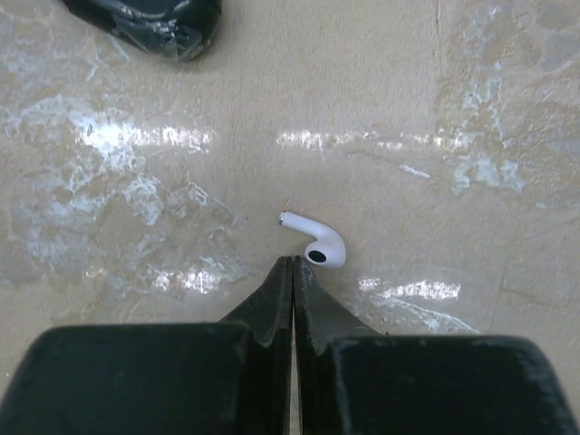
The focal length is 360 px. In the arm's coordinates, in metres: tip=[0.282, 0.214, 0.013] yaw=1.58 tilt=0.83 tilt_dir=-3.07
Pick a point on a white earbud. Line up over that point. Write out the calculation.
White earbud: at (327, 253)
Spot straight below the gripper: (294, 264)
Offset right in the image ≈ 0.014 m
Offset up in the image ≈ 0.006 m
Image right, in the arm's axes = (cos(yaw), sin(yaw)) = (cos(1.58), sin(1.58)) = (-0.009, 1.000)
Image up, in the arm's axes = (-sin(yaw), cos(yaw)) = (-1.000, -0.009)
Move = offset right × image right + offset up × image up = 0.014 × (-0.009, 1.000) + 0.006 × (-1.000, -0.009) = (-0.006, 0.014) m
Goal = tip + move = (0.282, 0.214) + (-0.006, 0.014) = (0.276, 0.228) m
Length of the move = √((-0.006)² + 0.014²) = 0.015 m
Already lined up (within 0.02 m)? 0.015 < 0.02, so yes
